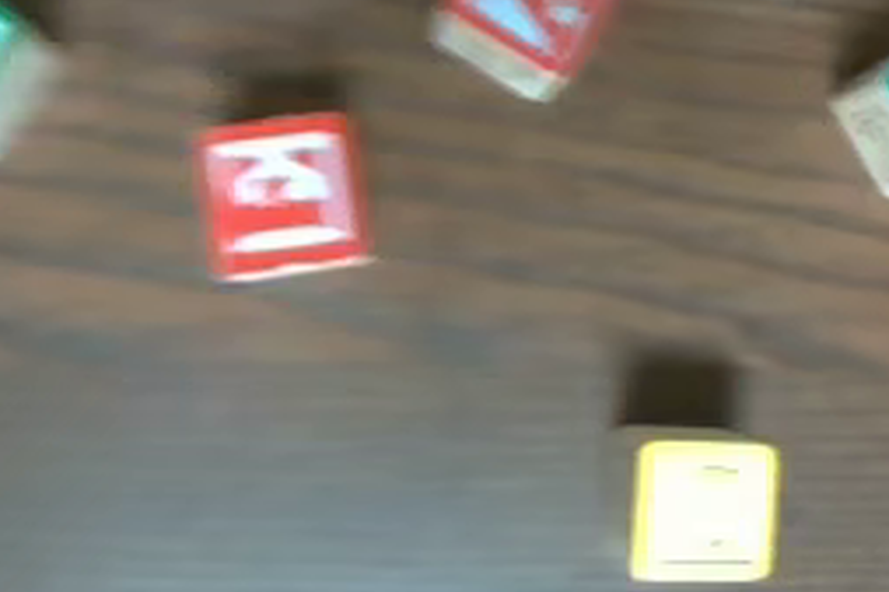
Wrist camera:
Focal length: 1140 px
**Looking at the picture, what's the actual width of the red block at x=278, y=166? Give it in cm. No need to be exact. Just the number.**
3

**How much distance separates the camera from the red block at x=278, y=166? Give it in cm. No need to be exact. Just the number.**
23

